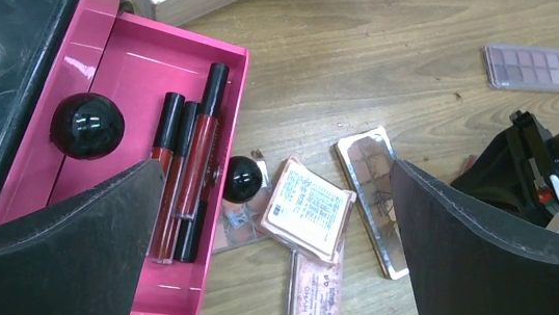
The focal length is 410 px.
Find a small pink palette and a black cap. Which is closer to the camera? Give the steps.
Small pink palette: at (514, 67), depth: about 46.1 cm
Black cap: at (172, 103), depth: about 26.3 cm
Depths: 26.3 < 46.1
Closer: black cap
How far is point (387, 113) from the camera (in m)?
0.405
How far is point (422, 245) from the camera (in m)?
0.116
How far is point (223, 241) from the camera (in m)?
0.324
